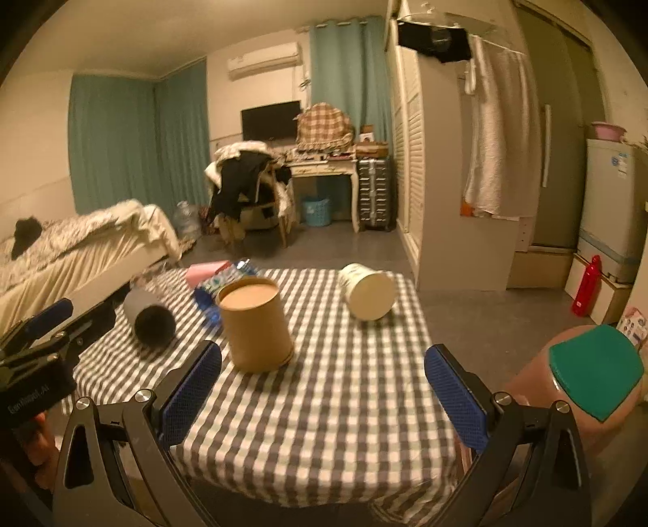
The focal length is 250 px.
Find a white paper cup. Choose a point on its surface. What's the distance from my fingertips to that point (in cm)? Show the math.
Where the fingertips would meet: at (325, 341), depth ≈ 12.9 cm
White paper cup: at (367, 290), depth ≈ 32.9 cm
Forward = object depth - fingertip depth = 32.9 - 12.9 = 20.0 cm
Right of the fingertips ≈ 5.7 cm
Down from the fingertips ≈ -1.3 cm
Straight-line distance = √(forward² + right² + down²) = √(20.0² + 5.7² + (-1.3)²) = 20.8 cm
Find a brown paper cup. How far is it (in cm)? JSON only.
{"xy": [255, 326], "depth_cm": 24.6}
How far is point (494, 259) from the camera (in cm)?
118.0
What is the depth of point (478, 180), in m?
1.004
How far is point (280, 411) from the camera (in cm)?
21.8
